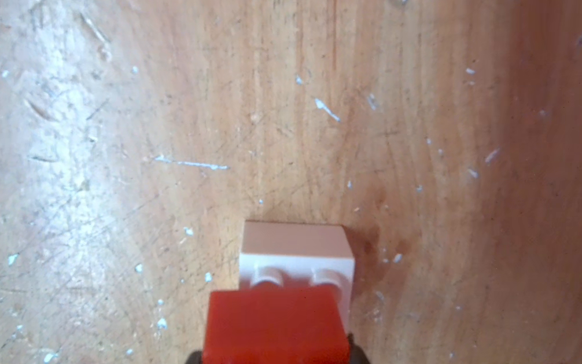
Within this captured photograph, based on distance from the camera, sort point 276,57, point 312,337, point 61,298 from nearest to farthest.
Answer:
point 312,337
point 276,57
point 61,298

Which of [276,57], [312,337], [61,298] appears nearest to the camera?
[312,337]

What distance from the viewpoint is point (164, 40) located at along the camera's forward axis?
0.107 metres

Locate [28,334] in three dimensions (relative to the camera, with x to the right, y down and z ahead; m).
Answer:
(-0.092, 0.049, 0.137)

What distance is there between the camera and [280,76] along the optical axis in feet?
0.368

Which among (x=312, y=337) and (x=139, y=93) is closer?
(x=312, y=337)

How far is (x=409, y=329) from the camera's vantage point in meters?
0.143

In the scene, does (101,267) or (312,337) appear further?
(101,267)

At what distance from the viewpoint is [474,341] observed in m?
0.145

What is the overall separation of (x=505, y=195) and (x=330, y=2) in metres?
0.080

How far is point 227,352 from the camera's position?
0.274 feet

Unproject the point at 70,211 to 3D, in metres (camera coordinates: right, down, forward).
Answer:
(-0.071, 0.008, 0.123)

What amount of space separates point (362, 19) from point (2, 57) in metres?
0.104

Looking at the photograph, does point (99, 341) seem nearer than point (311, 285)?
No

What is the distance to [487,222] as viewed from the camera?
0.428 feet

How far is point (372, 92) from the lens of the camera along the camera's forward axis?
4.52 inches

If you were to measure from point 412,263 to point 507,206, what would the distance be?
3.5 cm

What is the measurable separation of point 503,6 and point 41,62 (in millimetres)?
133

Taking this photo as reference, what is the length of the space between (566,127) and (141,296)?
0.477 feet

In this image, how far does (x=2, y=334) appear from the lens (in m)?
0.137

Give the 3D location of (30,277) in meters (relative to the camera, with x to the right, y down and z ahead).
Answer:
(-0.088, 0.029, 0.130)

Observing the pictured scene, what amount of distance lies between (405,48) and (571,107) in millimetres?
54

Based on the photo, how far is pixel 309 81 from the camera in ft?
0.371
